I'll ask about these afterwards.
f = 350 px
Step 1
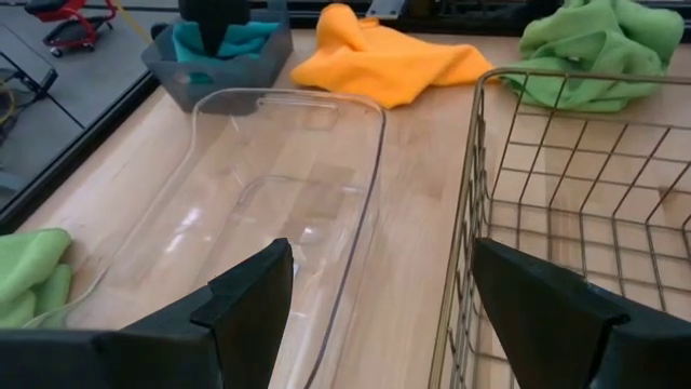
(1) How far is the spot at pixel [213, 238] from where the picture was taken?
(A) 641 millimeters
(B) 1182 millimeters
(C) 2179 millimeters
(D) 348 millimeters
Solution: (D) 348 millimeters
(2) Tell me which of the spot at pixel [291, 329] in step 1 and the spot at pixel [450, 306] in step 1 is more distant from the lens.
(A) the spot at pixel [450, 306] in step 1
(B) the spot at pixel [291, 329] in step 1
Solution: (B) the spot at pixel [291, 329] in step 1
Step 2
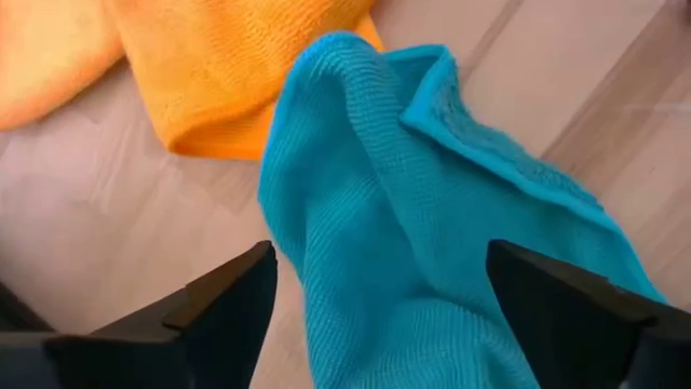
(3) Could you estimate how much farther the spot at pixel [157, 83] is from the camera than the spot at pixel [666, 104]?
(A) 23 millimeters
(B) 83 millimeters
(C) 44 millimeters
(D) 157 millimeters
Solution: (A) 23 millimeters
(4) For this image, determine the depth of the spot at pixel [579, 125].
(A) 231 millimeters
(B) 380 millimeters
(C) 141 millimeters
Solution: (C) 141 millimeters
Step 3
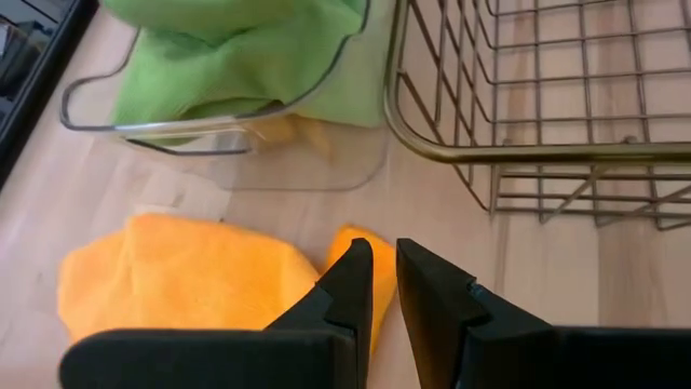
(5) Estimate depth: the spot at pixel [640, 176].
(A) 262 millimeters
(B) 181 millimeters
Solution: (B) 181 millimeters
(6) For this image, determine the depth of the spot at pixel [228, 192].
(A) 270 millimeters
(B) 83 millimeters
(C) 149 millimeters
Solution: (A) 270 millimeters
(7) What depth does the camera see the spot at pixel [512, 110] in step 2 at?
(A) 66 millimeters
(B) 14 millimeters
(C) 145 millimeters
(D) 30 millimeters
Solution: (C) 145 millimeters
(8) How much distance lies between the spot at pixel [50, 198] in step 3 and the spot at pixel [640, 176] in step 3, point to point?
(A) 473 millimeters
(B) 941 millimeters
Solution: (A) 473 millimeters
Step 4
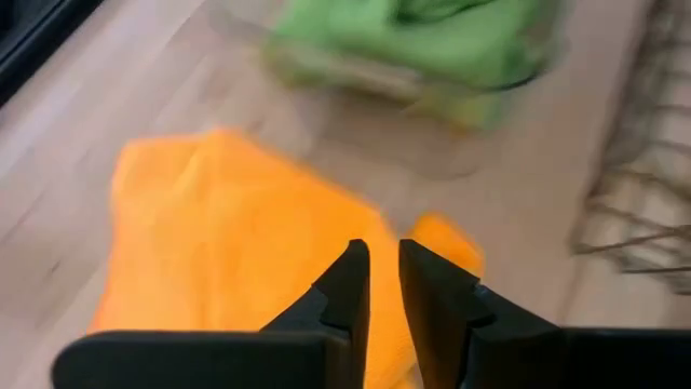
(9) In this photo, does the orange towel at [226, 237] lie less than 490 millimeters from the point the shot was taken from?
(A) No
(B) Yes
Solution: (B) Yes
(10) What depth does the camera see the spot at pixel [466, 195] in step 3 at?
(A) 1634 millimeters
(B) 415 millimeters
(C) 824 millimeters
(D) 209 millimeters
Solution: (D) 209 millimeters
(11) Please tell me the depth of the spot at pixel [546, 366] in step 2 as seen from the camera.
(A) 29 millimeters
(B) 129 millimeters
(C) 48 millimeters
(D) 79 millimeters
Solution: (D) 79 millimeters
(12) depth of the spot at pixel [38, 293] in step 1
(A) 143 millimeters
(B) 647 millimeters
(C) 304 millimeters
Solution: (C) 304 millimeters
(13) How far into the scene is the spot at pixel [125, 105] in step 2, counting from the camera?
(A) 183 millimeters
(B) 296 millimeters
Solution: (A) 183 millimeters
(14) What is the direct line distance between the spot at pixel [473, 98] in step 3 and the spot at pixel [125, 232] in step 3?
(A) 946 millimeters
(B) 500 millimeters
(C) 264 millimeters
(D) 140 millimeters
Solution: (C) 264 millimeters
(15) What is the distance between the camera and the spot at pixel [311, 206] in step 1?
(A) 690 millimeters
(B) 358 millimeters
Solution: (B) 358 millimeters
